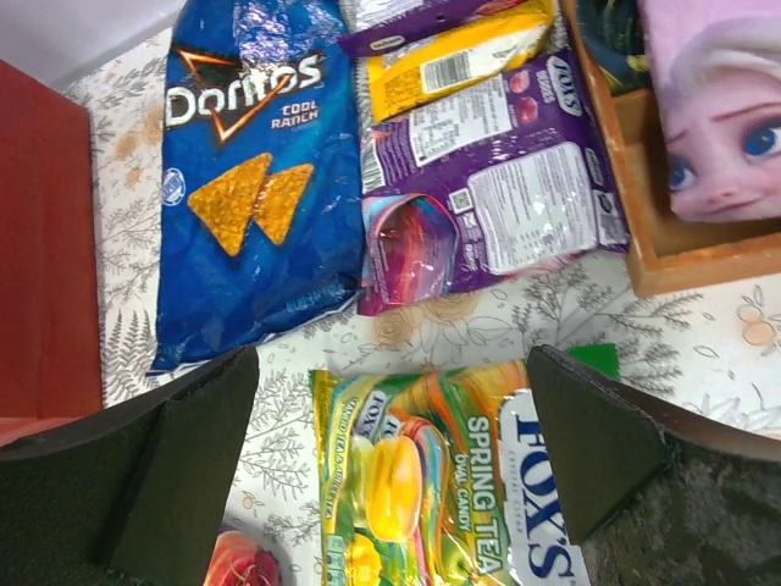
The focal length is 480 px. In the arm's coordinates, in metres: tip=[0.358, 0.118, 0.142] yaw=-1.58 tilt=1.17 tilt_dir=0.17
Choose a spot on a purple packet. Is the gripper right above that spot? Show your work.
Purple packet: pixel (508, 153)
Where the gripper would land: (479, 386)
Error right in the image ≈ 0.024 m
Error up in the image ≈ 0.125 m
Image right, in the arm's axes = (cos(yaw), sin(yaw)) = (cos(-1.58), sin(-1.58)) = (-0.009, -1.000)
Image up, in the arm's axes = (-sin(yaw), cos(yaw)) = (1.000, -0.009)
Move = error right × image right + error up × image up = 0.024 × (-0.009, -1.000) + 0.125 × (1.000, -0.009) = (0.125, -0.025) m
Target = tip + move = (0.358, 0.118) + (0.125, -0.025) = (0.483, 0.093) m
Distance to move = √(0.125² + (-0.025)²) = 0.127 m
Lined up (within 0.02 m)? 0.127 ≥ 0.02, so no
